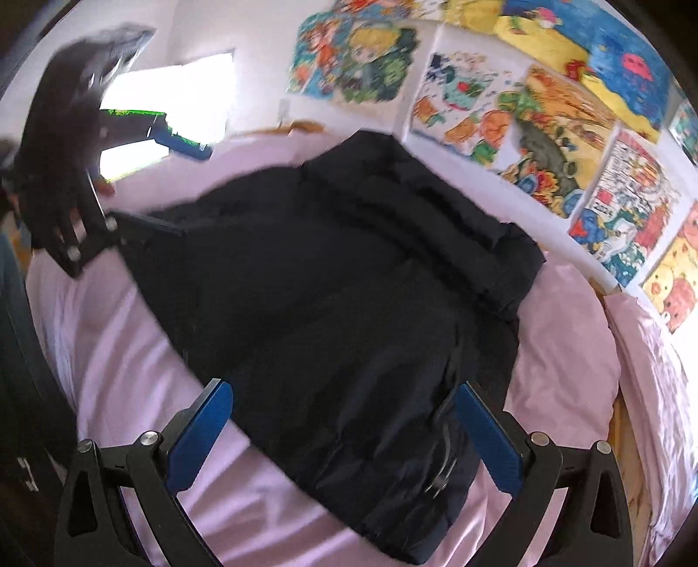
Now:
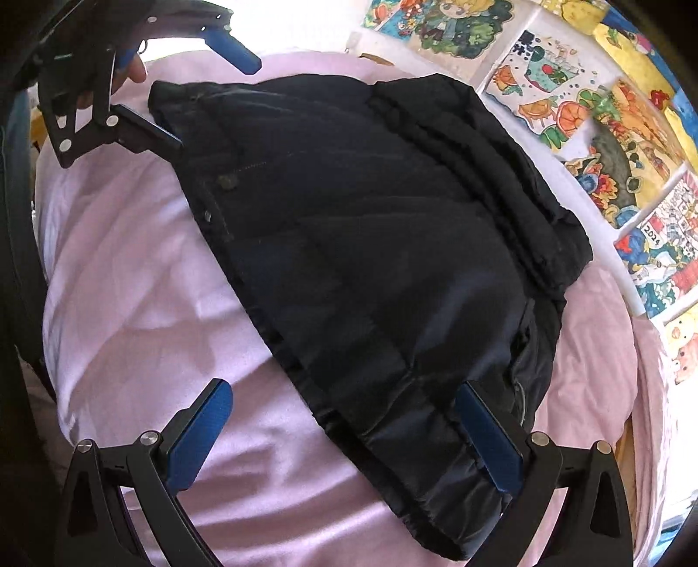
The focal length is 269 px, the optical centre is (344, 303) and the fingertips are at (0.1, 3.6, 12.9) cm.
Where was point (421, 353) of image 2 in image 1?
[346, 424]
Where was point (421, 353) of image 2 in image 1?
[346, 424]
